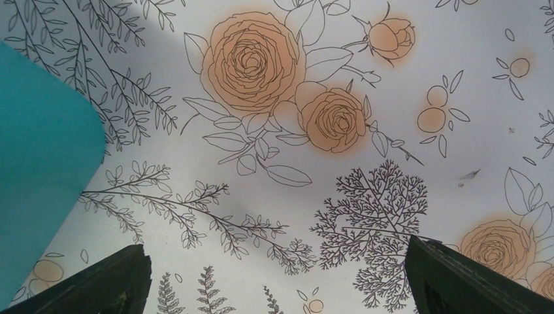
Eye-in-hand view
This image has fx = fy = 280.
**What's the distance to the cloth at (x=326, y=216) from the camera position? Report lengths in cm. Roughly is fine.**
Maybe 13 centimeters.

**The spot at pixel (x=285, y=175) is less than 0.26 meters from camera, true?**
yes

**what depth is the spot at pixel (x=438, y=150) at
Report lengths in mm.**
The camera is 124 millimeters from the spot at pixel (x=438, y=150).

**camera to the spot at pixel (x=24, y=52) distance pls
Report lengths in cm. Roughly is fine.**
The depth is 11 centimeters.

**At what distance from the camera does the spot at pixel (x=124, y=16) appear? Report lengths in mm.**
Somewhere near 106 millimeters.

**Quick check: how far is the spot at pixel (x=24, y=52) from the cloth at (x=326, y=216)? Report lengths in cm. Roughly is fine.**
Looks like 14 centimeters.

